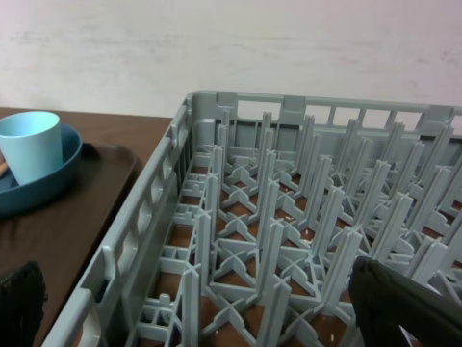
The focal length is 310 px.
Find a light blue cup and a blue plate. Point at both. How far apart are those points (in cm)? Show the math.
Light blue cup: pixel (24, 126), depth ≈ 39.9 cm
Blue plate: pixel (7, 199), depth ≈ 33.4 cm
Offset across the image ≈ 8.9 cm
Depth offset = 39.9 - 33.4 = 6.5 cm
Total distance = sqrt(offset across the image^2 + depth offset^2) = sqrt(8.9^2 + 6.5^2) = 11.0 cm
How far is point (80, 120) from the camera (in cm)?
60.8
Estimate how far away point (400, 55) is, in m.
0.51
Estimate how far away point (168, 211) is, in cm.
32.9
